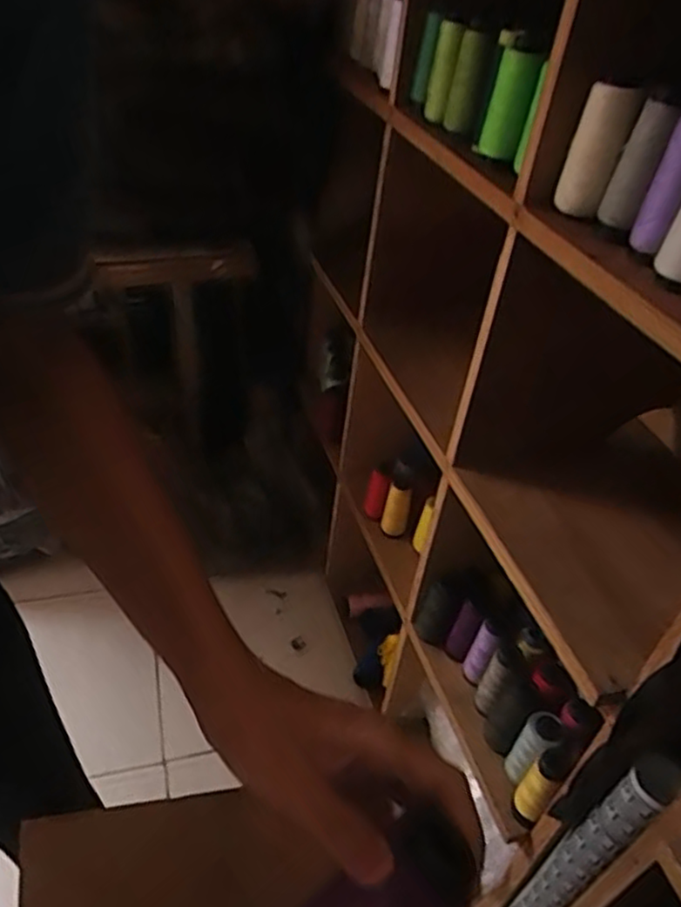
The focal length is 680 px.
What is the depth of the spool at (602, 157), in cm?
57.4
